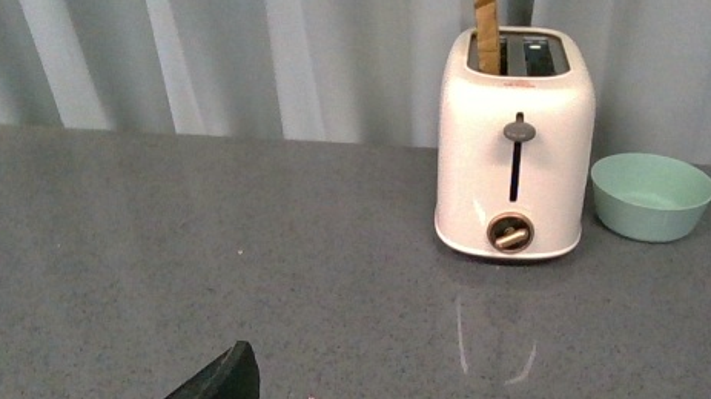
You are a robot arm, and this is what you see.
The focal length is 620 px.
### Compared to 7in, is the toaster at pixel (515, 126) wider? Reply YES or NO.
NO

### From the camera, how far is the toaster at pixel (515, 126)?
46.2cm

